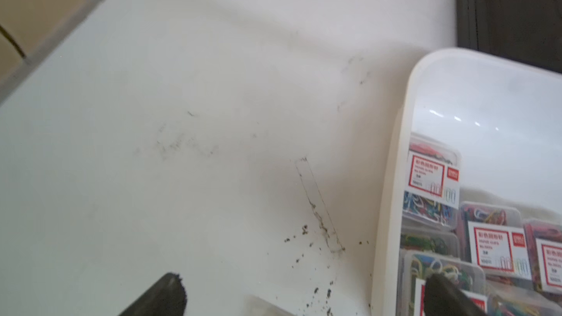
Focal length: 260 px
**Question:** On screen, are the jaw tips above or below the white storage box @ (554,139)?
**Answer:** below

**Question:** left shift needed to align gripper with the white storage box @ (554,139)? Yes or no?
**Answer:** no

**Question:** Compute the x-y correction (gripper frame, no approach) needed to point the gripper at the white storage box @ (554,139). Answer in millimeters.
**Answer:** 250 millimetres right; 28 millimetres down

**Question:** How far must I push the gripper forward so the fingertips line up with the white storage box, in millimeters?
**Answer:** approximately 170 millimetres

